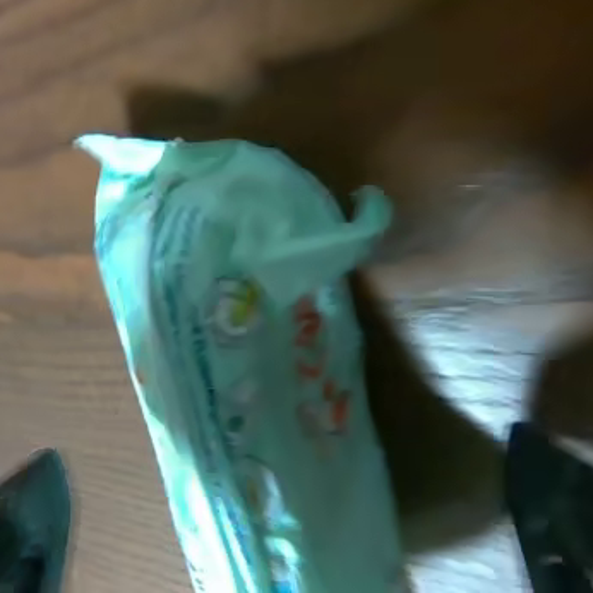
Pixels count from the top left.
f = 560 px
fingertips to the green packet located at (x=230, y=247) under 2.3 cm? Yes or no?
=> No
